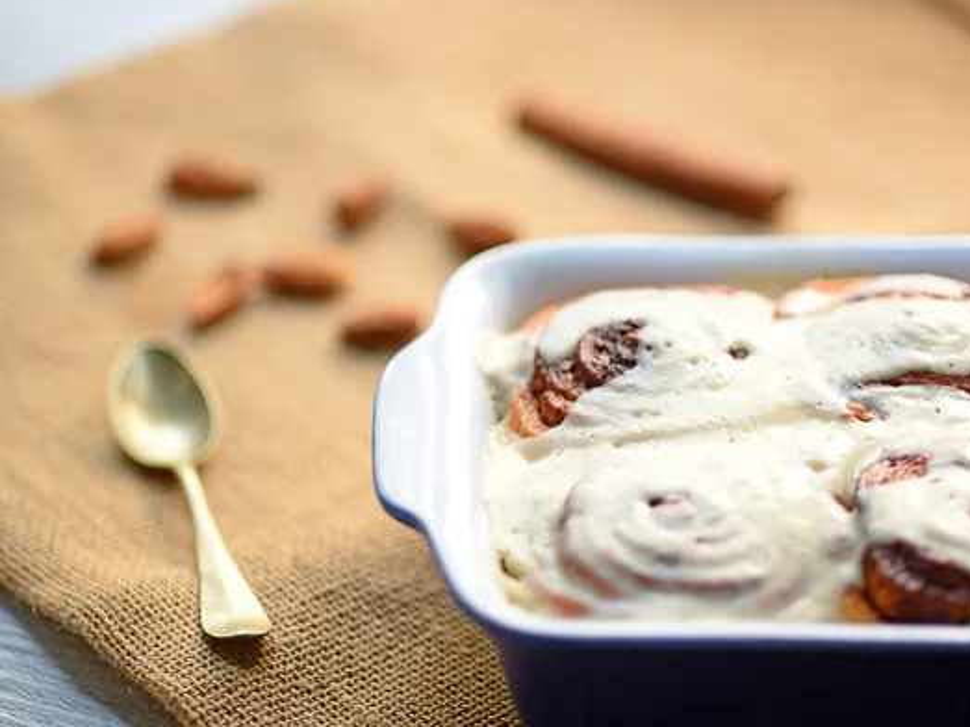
Question: From this vantage point, how far off is the cinnamon stick in millimeters?
Answer: 641

Question: From this vantage point, how far off is the spoon near (178, 446) in millimeters?
Answer: 547

Question: From this vantage point, how far off is the almond near (212, 177) in millimeters?
Answer: 638

Question: From this vantage point, how far off is the dish handle near (405, 431) in millimeters?
Answer: 460

Question: From this vantage point, how far off is pixel (193, 308) in millimeters?
Answer: 595

Question: From this vantage point, how far off is pixel (865, 414) in millimeters?
Answer: 460

Question: From the camera, how far is pixel (818, 379) in millimeters?
Answer: 468

